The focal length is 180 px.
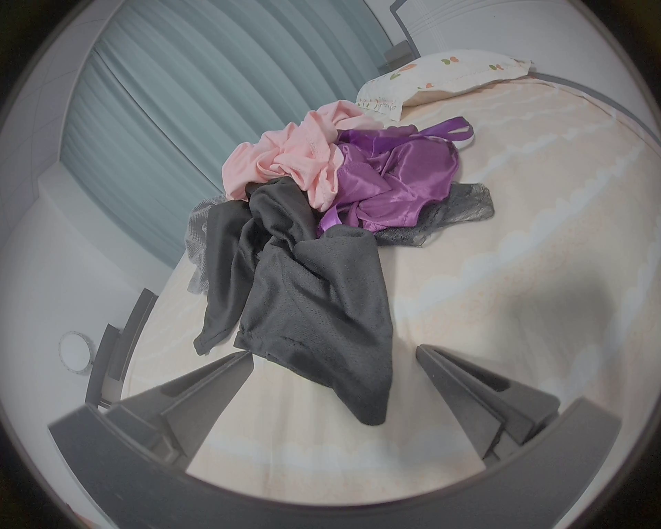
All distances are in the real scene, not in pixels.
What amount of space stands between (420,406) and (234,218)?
24.9 centimetres

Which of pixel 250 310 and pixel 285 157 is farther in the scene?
pixel 285 157

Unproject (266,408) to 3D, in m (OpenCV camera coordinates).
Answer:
(-0.046, 0.104, 0.103)

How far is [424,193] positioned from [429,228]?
3.0 cm

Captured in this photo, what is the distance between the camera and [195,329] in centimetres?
24.4

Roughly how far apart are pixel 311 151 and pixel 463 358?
20.5cm

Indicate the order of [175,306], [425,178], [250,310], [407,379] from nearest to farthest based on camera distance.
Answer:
1. [407,379]
2. [425,178]
3. [250,310]
4. [175,306]

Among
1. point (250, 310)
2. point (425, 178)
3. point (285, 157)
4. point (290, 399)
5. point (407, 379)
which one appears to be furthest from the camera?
point (285, 157)

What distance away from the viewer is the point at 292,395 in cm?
10.1

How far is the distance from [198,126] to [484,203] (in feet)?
5.529

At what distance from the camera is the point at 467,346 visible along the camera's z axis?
6.8 cm

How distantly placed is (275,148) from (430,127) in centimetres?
22.2

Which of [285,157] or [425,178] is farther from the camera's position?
[285,157]

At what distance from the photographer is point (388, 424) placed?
66 mm

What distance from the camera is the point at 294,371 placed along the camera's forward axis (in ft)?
0.354

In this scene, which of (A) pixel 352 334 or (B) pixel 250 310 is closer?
(A) pixel 352 334

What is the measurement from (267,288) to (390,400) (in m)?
0.128

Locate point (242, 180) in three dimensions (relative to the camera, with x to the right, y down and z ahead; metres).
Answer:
(-0.105, -0.101, 0.191)

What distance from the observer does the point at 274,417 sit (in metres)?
0.096

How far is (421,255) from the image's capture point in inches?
4.42

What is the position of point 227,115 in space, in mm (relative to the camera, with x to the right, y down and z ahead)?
(-724, -1052, 916)

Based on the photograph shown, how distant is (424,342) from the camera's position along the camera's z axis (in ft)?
0.267

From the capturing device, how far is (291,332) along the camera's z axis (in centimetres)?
12.0
